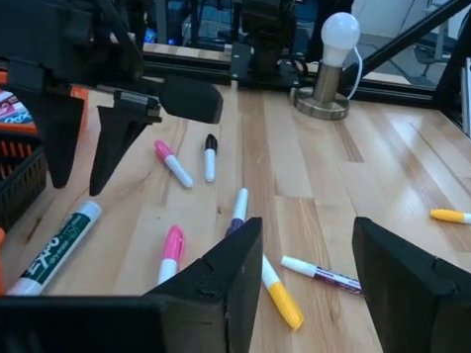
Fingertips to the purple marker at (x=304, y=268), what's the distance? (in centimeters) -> 17.1
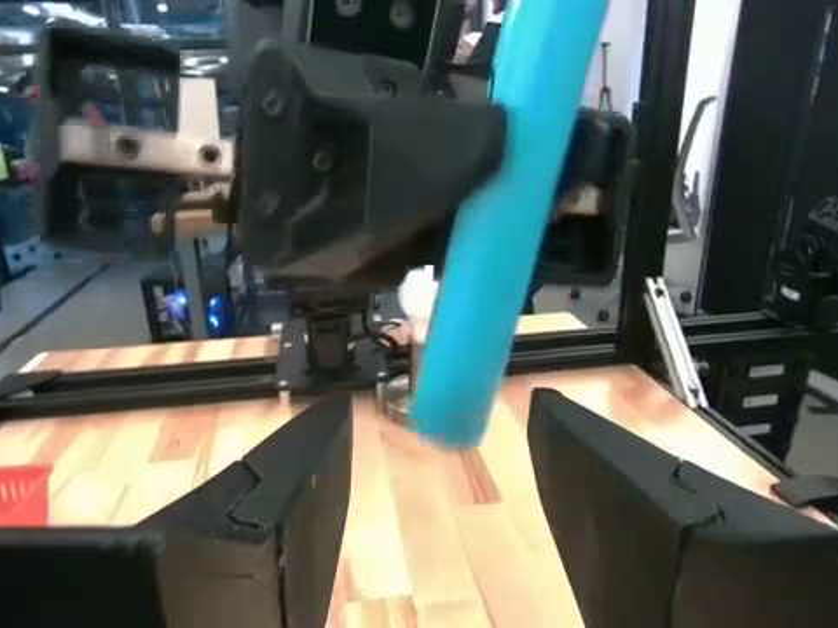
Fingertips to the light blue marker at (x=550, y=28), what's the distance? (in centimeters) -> 7.1
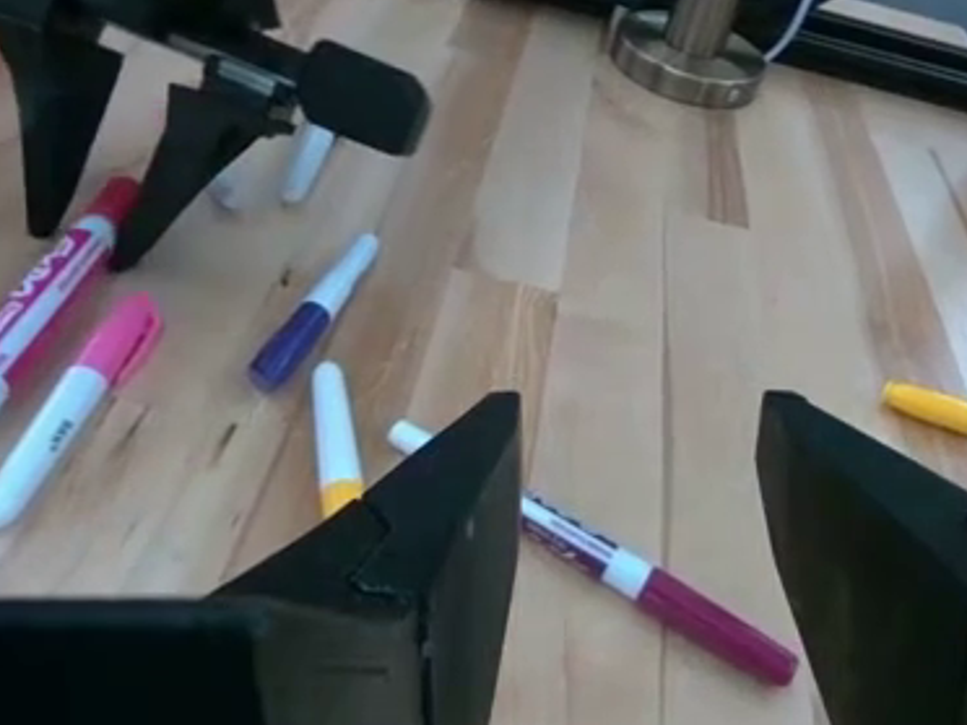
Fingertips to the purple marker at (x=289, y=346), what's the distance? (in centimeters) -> 19.4
